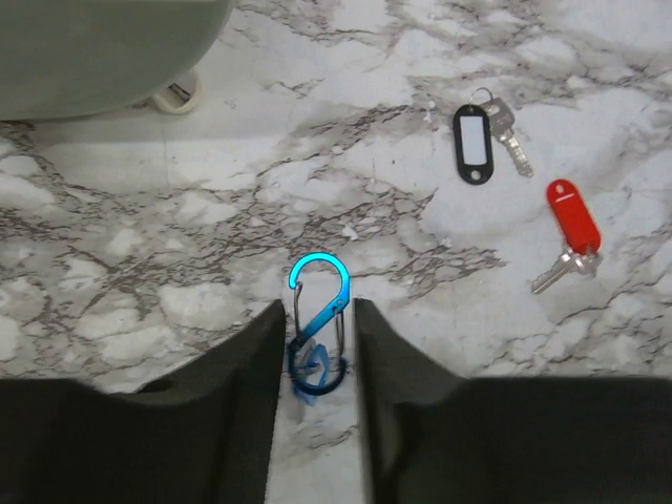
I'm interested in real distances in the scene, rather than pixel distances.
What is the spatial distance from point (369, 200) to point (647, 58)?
0.233m

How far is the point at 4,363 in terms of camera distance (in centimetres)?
18.0

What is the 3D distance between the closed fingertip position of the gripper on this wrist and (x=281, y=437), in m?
0.085

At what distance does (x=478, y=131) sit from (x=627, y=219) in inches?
4.41

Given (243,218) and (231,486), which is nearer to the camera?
(231,486)

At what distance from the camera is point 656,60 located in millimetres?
285

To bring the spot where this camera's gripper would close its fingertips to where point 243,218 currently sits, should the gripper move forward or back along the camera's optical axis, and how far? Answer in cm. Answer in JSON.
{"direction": "forward", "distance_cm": 6.2}

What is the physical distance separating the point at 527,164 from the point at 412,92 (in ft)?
0.271

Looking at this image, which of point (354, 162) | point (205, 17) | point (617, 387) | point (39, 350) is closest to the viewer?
point (617, 387)

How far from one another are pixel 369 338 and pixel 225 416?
4.7cm

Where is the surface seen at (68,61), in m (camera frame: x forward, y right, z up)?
(0.148, -0.099, 0.071)

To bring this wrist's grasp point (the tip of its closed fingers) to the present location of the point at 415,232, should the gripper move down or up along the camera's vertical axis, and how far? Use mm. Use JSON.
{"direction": "up", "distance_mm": 32}

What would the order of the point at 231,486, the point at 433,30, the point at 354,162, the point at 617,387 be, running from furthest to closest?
the point at 433,30
the point at 354,162
the point at 231,486
the point at 617,387

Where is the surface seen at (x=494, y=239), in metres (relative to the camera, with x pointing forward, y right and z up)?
(0.236, 0.089, 0.010)

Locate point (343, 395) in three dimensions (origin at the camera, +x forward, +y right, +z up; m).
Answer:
(0.205, 0.002, -0.069)

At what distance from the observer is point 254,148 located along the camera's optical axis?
219mm

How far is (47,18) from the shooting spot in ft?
0.421

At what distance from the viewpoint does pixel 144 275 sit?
0.197 m

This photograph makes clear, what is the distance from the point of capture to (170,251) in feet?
0.662

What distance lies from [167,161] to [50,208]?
58 millimetres

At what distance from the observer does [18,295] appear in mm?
186

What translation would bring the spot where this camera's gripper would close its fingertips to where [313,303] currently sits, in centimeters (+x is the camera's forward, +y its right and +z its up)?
(6.1, -0.6, -0.5)

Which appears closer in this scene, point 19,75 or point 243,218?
point 19,75

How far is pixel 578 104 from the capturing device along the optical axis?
26.6 cm

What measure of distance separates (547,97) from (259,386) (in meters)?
0.264

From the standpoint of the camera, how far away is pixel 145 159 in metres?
0.207
